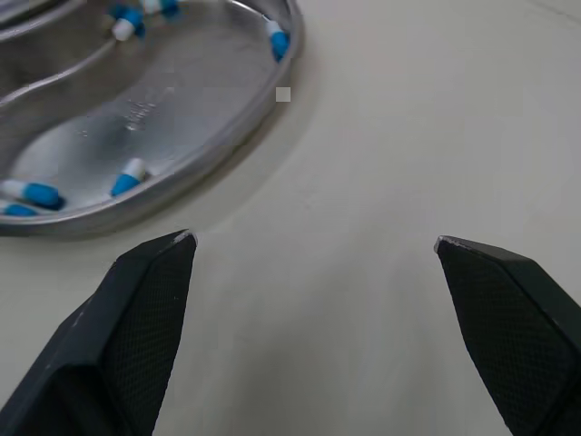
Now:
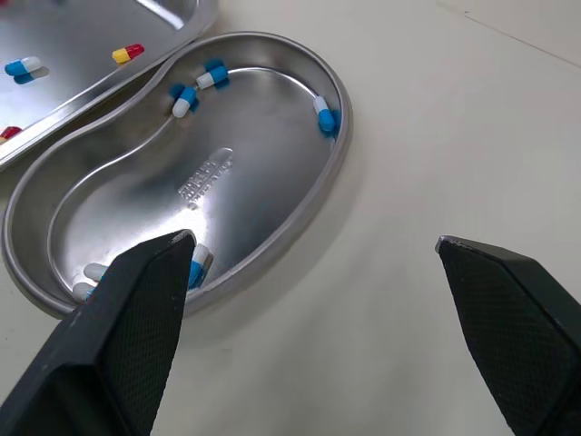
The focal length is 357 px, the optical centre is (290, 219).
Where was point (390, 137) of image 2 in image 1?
[348, 68]
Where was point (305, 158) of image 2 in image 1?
[257, 84]
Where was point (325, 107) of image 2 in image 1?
[278, 30]
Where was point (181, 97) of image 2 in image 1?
[123, 17]
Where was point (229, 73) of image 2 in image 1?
[179, 1]
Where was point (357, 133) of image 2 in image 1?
[313, 64]
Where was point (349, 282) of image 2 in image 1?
[299, 204]
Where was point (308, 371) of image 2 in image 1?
[251, 292]
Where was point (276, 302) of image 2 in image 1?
[219, 223]
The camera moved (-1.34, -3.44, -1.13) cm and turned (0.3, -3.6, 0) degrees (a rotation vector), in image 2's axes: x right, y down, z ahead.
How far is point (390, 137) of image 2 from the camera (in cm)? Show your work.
In image 1: (348, 68)
Lens distortion: small
With the camera's turn undone = (348, 68) rotated by (-0.3, 3.6, 0) degrees = (371, 68)
Shift in y = 68 - 137 = -69 px
Pixels from centre = 68 - 219 = -151 px
Depth = (focal length * move down - pixels from centre * move ahead) / shift = (357 * (-3.44) - (-151) * (-1.13)) / (-69) = (-1228.08 - 170.63) / (-69) = -1398.71 / (-69) = 20.3 cm
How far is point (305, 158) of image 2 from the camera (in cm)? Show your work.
In image 1: (257, 84)
Lens distortion: small
With the camera's turn undone = (257, 84) rotated by (-0.3, 3.6, 0) degrees = (280, 87)
Shift in y = 87 - 158 = -71 px
Pixels from centre = 87 - 219 = -132 px
Depth = (focal length * move down - pixels from centre * move ahead) / shift = (357 * (-3.44) - (-132) * (-1.13)) / (-71) = (-1228.08 - 149.16) / (-71) = -1377.24 / (-71) = 19.4 cm
